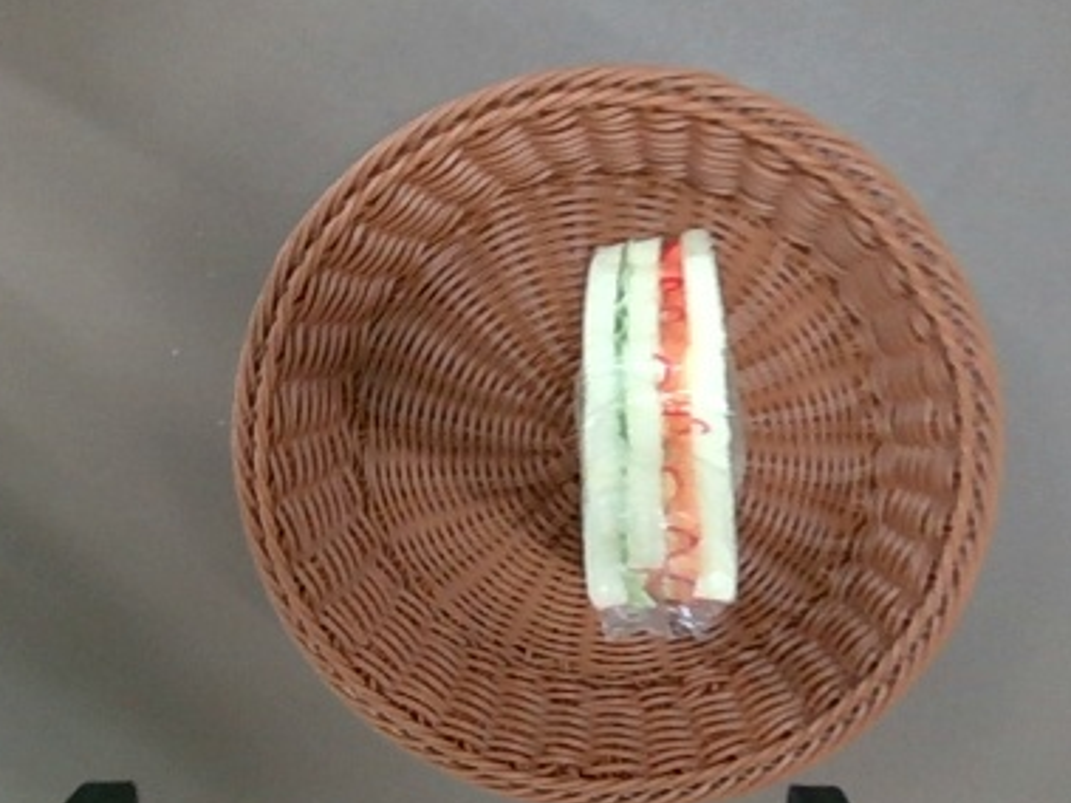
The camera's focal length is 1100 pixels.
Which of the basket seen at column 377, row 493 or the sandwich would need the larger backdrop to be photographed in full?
The basket.
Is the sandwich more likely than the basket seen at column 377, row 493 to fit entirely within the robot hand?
Yes.
